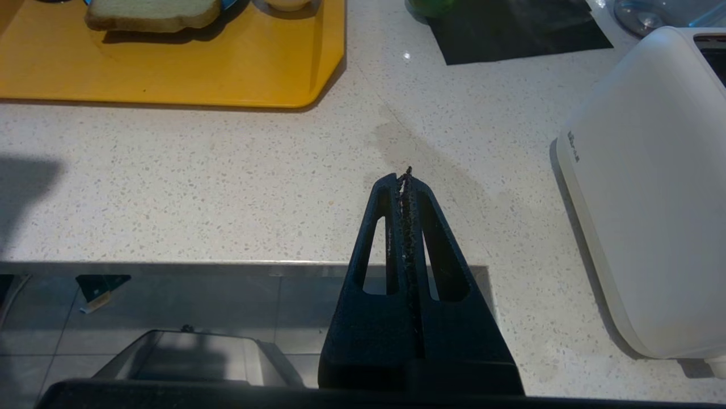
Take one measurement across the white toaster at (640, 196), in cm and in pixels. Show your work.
Actual span ≈ 24.6 cm
Edge pixels: (640, 40), (640, 354)
Span in pixels = 354 - 40 = 314 px
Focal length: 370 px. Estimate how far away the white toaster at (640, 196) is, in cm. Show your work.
Distance from the camera = focal length · actual span / span in pixels = 370 · 24.6 / 314 = 29.0 cm
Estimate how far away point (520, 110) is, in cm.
43.5
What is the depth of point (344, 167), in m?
0.378
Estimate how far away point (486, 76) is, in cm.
45.7
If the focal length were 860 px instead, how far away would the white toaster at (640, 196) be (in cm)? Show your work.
Distance from the camera = focal length · actual span / span in pixels = 860 · 24.6 / 314 = 67.4 cm
